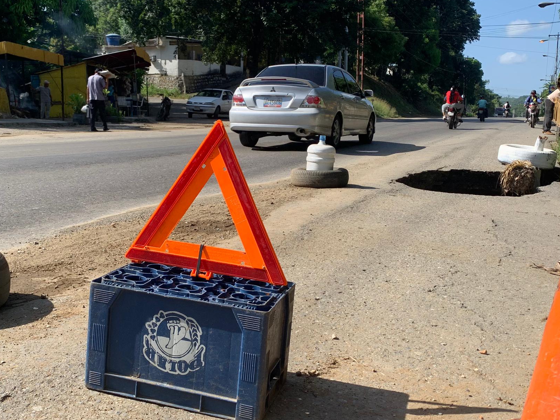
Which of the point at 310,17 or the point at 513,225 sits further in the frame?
the point at 310,17

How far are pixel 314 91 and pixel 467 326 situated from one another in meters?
9.59

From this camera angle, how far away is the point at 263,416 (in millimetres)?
2776

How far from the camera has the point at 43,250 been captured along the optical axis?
17.7ft

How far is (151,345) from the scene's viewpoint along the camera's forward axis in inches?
110

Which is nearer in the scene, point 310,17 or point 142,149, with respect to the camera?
point 142,149

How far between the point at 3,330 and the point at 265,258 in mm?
1663

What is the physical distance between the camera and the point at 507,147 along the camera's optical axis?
454 inches

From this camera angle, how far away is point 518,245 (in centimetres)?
632

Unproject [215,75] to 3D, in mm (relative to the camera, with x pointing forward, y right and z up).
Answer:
(54419, -5198, 10886)

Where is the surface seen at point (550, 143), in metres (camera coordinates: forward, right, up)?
(16.26, 6.25, 1.53)

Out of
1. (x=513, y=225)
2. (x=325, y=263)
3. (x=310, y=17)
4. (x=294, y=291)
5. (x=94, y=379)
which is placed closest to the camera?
(x=94, y=379)

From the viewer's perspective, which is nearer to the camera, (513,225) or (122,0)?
(513,225)

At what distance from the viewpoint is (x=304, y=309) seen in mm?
4220

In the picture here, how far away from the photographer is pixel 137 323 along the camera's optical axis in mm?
2806

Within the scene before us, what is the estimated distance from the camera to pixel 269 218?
6.99 meters

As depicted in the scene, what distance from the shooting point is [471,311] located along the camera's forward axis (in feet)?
14.6

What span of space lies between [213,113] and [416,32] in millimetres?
36799

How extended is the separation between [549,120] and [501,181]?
11910 mm

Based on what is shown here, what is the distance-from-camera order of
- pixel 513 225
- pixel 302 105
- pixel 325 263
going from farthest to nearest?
pixel 302 105, pixel 513 225, pixel 325 263

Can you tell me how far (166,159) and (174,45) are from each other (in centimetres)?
4481

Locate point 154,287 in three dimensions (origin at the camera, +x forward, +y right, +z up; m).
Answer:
(2.84, -0.54, -0.33)

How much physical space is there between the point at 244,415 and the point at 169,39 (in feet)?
180
